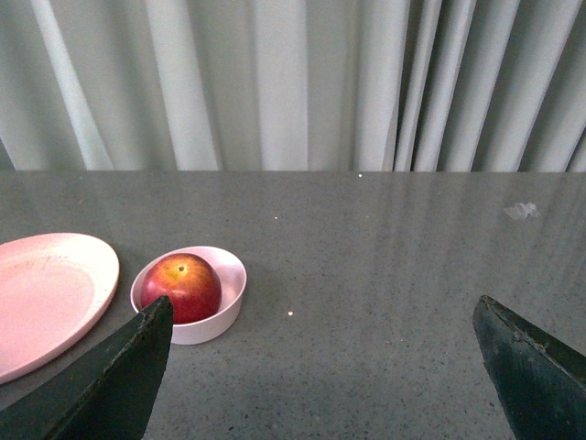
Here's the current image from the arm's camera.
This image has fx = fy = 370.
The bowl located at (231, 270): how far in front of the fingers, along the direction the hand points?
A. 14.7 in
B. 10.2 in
B
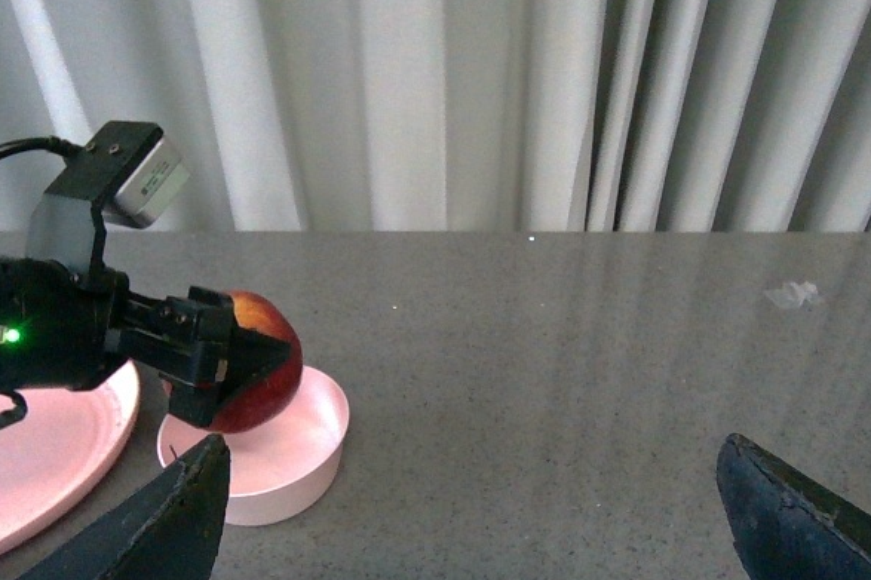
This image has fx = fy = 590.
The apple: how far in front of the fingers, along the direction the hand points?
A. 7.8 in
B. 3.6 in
A
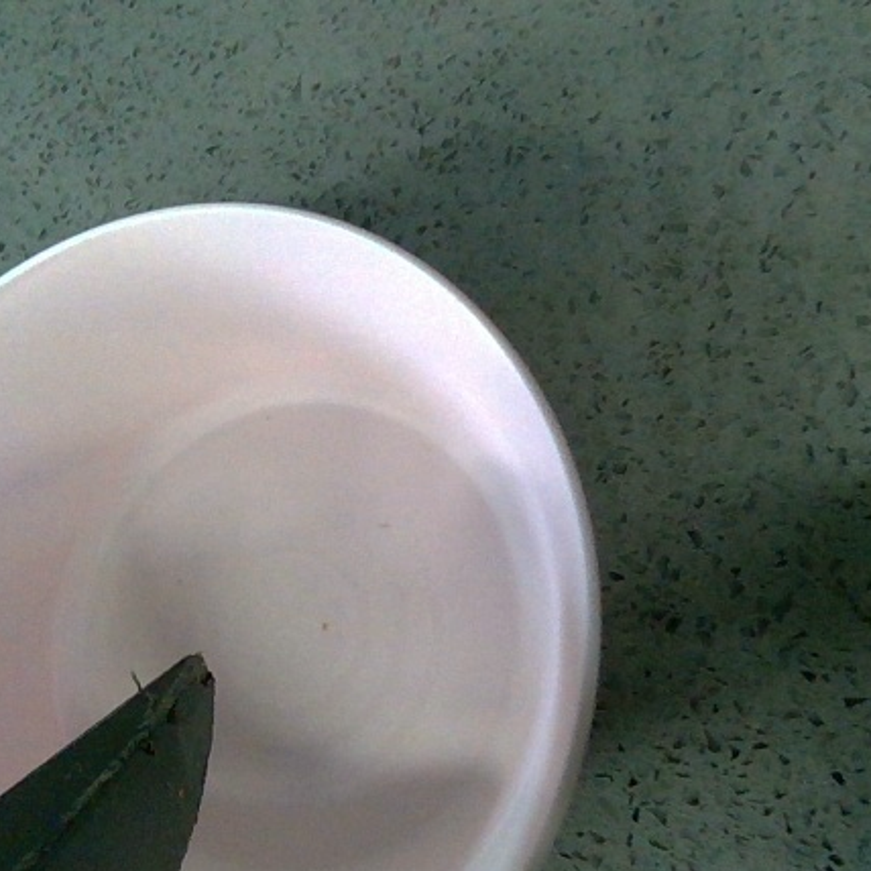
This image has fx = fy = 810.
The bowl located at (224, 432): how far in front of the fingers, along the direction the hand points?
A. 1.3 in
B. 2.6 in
B
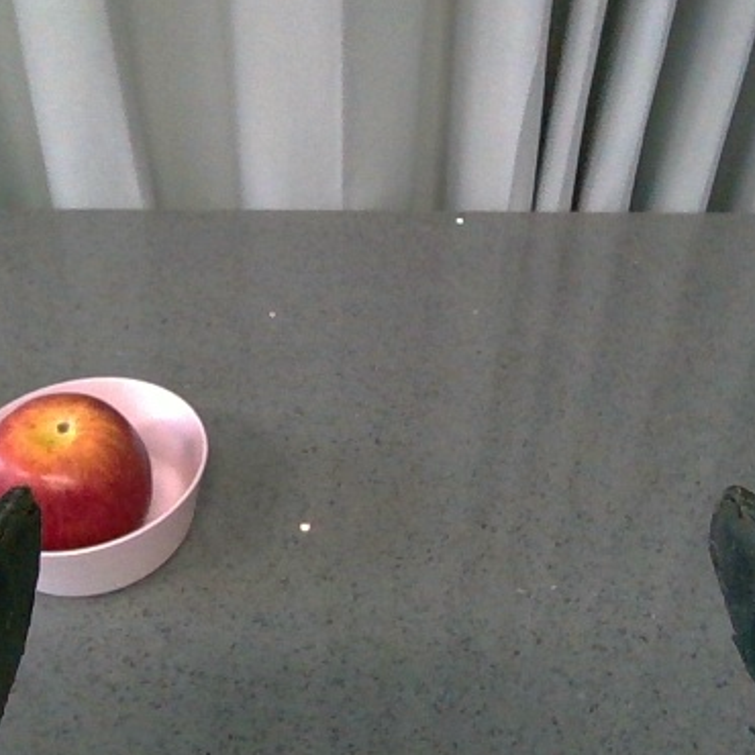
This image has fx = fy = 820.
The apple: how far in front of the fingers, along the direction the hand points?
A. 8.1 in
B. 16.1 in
A
